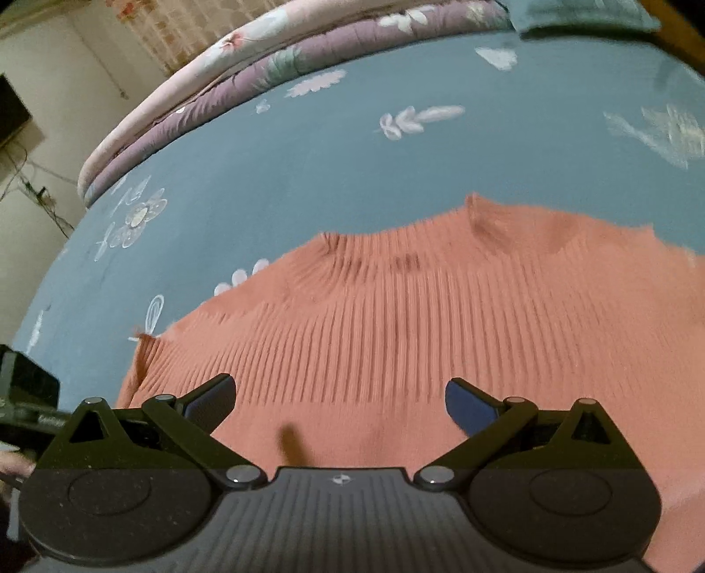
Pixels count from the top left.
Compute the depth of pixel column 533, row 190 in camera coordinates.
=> Roughly 23.4 cm from the viewpoint.
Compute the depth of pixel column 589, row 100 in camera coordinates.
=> Roughly 27.5 cm from the viewpoint.
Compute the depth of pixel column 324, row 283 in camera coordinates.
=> Roughly 24.9 cm from the viewpoint.
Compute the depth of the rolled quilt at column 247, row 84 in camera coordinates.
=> Roughly 72.9 cm from the viewpoint.
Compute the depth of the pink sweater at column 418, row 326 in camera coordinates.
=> Roughly 18.7 cm from the viewpoint.
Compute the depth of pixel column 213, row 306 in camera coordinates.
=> Roughly 29.0 cm from the viewpoint.
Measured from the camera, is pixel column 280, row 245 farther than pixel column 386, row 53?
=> No
